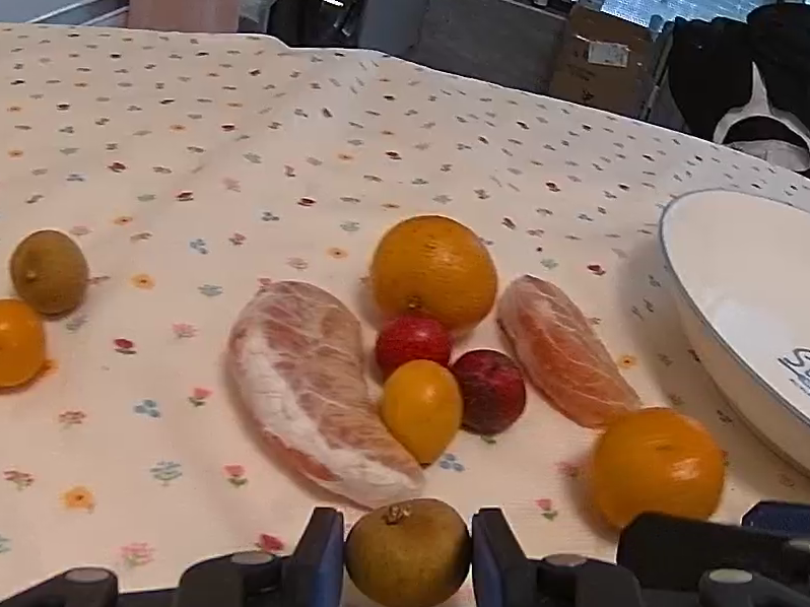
Comparing how far the brown-green fruit at column 405, row 550 and the small yellow fruit at column 421, row 404 are from the camera, the farther is the small yellow fruit.
Going straight from the brown-green fruit at column 405, row 550 to the small yellow fruit at column 421, row 404 covers 8 centimeters.
